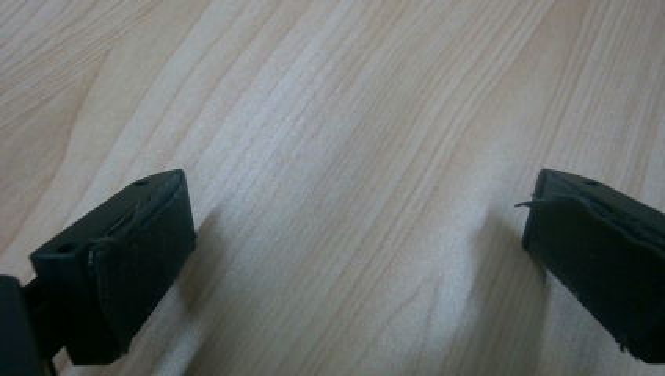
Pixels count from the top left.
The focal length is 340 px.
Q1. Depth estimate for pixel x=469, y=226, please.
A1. 98mm

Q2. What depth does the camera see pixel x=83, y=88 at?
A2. 117mm

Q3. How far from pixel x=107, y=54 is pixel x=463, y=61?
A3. 129mm

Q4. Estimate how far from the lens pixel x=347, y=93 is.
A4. 116mm

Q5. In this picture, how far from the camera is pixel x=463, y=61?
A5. 122mm

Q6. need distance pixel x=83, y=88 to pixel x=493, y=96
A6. 141mm

